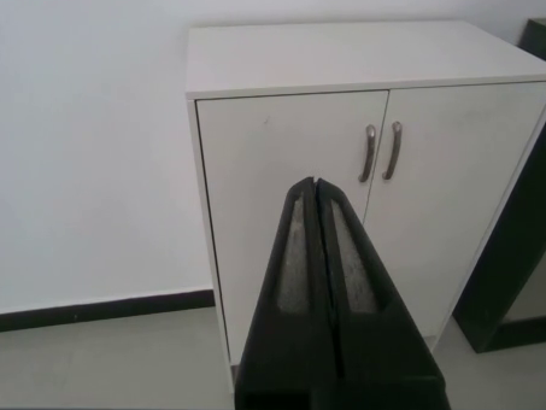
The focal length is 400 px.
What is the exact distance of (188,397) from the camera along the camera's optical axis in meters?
1.104

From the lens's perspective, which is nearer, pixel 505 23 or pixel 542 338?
pixel 505 23

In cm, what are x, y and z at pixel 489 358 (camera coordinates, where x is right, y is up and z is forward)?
(67.1, -47.5, 119.4)

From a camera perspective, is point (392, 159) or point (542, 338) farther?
point (542, 338)

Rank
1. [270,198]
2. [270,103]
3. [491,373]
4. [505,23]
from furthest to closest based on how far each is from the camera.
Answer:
1. [491,373]
2. [505,23]
3. [270,198]
4. [270,103]

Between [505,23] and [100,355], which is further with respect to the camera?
[100,355]

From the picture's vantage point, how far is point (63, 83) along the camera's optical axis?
81.7 centimetres

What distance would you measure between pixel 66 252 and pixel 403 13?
3.376 ft

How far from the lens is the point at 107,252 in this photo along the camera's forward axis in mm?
1110

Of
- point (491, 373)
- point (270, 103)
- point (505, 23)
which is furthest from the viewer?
point (491, 373)

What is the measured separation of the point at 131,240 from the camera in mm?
1099

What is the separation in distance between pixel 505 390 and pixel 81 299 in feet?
4.233

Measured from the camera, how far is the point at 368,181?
67.7 cm

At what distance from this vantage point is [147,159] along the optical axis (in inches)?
37.48

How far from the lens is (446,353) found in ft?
3.938

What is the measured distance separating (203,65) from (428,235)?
543mm

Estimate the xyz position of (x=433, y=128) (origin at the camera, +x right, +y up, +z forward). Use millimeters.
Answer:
(259, 124, 632)

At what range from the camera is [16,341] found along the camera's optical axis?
3.976ft

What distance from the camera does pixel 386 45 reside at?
692mm

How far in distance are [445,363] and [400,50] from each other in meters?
0.951

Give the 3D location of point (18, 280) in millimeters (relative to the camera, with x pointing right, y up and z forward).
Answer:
(-716, -212, 1126)

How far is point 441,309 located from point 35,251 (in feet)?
3.538

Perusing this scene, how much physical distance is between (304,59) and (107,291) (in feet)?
3.073
